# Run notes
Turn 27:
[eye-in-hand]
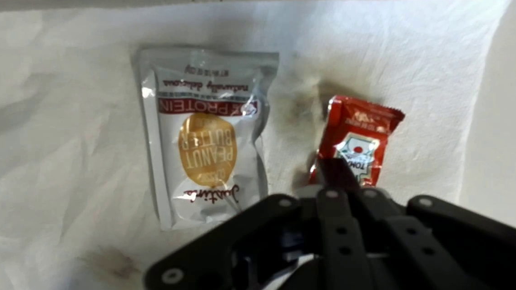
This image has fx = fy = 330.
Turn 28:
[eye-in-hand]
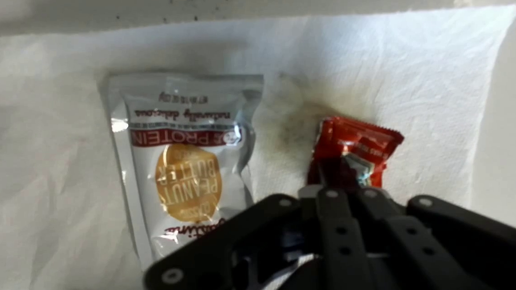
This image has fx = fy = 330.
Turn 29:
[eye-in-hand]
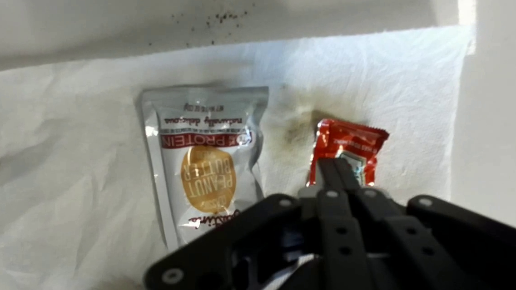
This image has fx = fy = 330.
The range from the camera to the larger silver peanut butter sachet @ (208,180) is 19.5 centimetres.
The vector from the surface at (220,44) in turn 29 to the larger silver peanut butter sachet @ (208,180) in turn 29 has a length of 7.6 centimetres.
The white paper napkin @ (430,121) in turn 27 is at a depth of 17.7 centimetres.
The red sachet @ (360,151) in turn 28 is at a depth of 15.5 centimetres.
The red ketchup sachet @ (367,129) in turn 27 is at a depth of 17.1 centimetres.
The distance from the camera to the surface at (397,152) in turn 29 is 19.2 centimetres.
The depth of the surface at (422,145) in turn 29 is 19.0 centimetres.
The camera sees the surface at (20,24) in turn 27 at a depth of 16.8 centimetres.
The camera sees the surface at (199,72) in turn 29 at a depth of 18.2 centimetres.
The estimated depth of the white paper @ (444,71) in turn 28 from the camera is 14.7 centimetres.
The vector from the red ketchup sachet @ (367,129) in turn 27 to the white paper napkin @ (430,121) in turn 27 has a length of 3.8 centimetres.
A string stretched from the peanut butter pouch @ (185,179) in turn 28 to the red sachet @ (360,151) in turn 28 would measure 8.5 centimetres.
